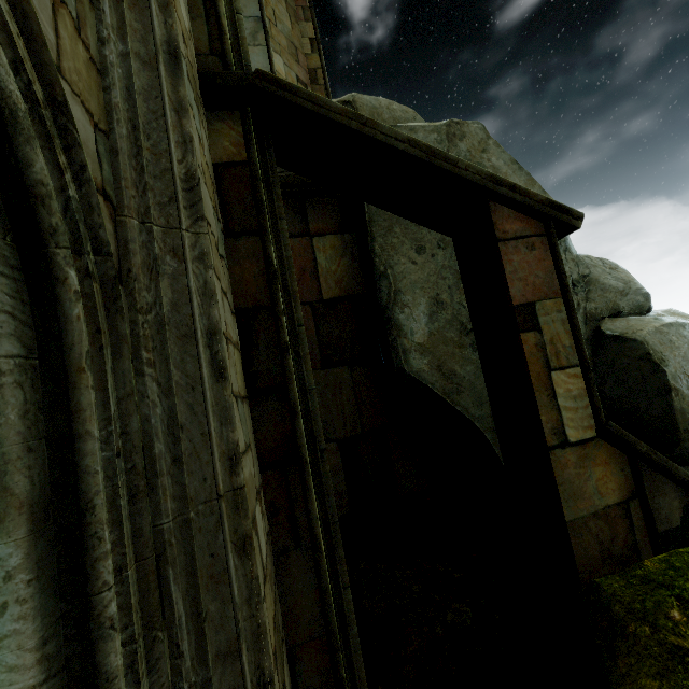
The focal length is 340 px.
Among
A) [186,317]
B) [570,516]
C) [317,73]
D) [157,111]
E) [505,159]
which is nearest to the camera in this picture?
[186,317]

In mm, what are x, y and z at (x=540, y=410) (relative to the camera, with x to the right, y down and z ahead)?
(1843, 621, 3232)

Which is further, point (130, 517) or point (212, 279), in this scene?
point (212, 279)

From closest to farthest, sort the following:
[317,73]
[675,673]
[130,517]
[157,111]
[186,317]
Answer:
[130,517] → [186,317] → [157,111] → [675,673] → [317,73]

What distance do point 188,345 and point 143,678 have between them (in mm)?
1212

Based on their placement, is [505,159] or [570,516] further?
[505,159]

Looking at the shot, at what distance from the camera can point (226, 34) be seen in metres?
3.24

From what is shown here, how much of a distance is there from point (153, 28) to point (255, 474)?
2.75 meters

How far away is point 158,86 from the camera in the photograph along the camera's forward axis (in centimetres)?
182

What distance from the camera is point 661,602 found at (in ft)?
8.01

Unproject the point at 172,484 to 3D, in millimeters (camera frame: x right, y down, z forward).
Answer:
(-740, 605, 1484)

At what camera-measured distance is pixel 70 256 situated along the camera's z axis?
1.11 metres

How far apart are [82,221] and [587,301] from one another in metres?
6.82

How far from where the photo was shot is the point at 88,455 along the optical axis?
106cm

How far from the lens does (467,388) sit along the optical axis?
17.7ft

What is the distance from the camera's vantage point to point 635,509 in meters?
3.27

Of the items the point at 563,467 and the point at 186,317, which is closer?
the point at 186,317

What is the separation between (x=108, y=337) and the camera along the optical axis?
125cm

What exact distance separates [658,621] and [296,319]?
3.44 metres

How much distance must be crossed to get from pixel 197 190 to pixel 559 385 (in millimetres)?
3428

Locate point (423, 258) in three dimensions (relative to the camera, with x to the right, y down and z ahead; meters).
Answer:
(1.27, -1.38, 5.54)

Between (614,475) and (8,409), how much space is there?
14.2 feet

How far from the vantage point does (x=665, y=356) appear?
196 inches
